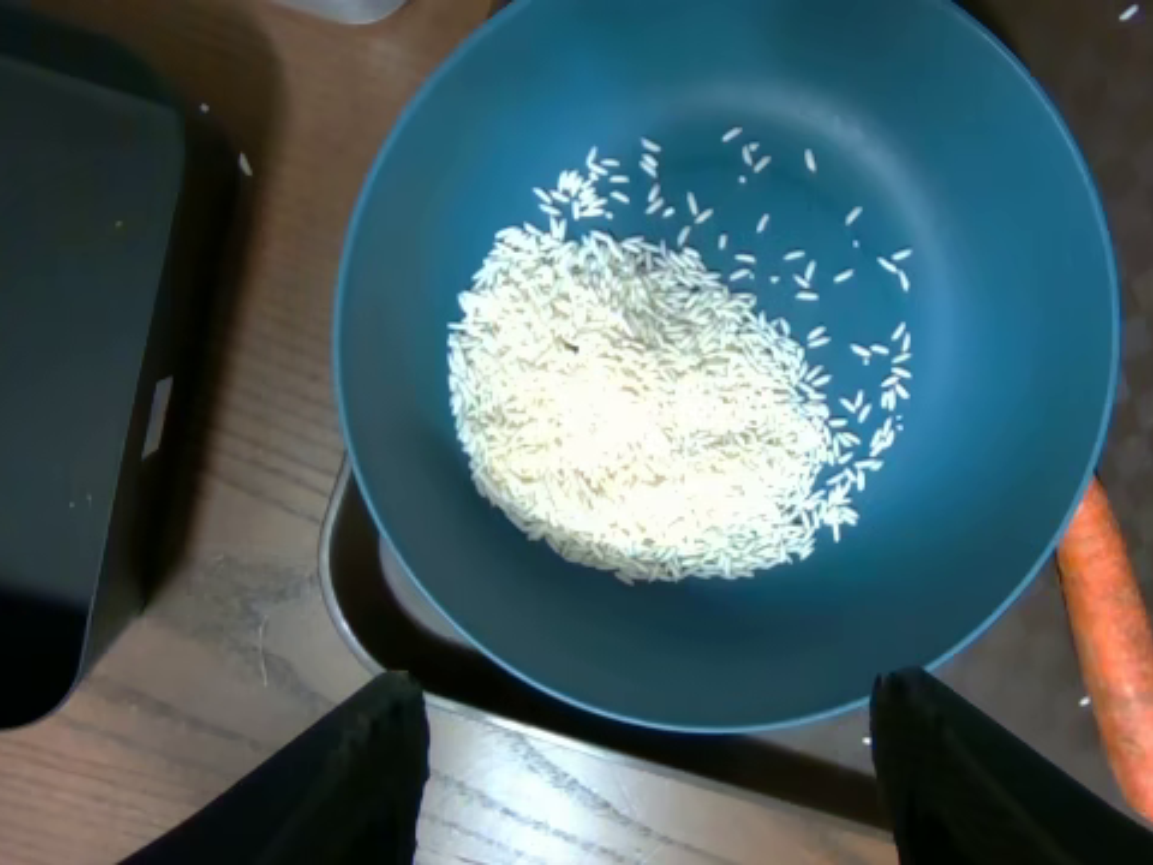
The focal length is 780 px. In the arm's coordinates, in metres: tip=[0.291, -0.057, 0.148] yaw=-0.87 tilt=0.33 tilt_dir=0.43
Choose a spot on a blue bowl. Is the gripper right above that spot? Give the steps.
Blue bowl: pixel (877, 82)
Spot straight below the gripper: (606, 476)
Error right in the picture: about 0.074 m
Error up in the picture: about 0.113 m
Picture right, in the arm's axes = (cos(yaw), sin(yaw)) = (cos(-0.87), sin(-0.87)) = (0.645, -0.764)
Picture up, in the arm's axes = (-sin(yaw), cos(yaw)) = (0.764, 0.645)
Move = error right * picture right + error up * picture up = 0.074 * (0.645, -0.764) + 0.113 * (0.764, 0.645) = (0.134, 0.016) m
New position = tip + move = (0.291, -0.057) + (0.134, 0.016) = (0.425, -0.041) m
Distance to move = sqrt(0.134^2 + 0.016^2) = 0.135 m
Lined up (within 0.02 m)? 0.135 >= 0.02, so no
